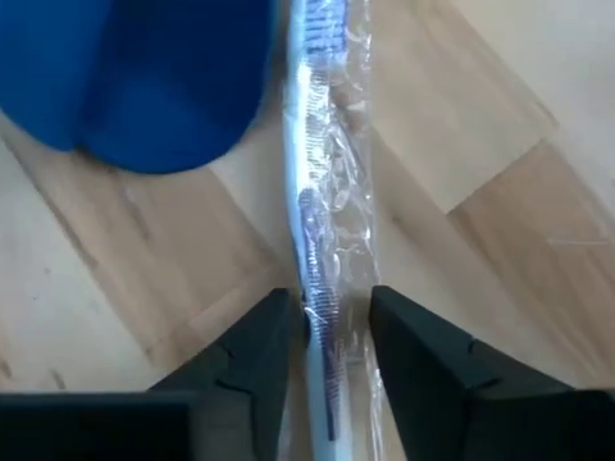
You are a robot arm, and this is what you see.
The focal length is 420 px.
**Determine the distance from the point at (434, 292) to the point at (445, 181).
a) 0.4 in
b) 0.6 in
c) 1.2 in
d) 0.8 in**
c

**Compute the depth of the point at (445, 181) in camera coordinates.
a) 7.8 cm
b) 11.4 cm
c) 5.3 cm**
b

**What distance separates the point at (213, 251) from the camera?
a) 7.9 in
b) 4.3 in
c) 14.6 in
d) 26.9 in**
b

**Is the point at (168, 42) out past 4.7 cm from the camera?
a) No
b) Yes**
b

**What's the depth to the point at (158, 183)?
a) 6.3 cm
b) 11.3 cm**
b

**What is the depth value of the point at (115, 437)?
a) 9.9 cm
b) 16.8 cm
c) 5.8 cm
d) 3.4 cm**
d

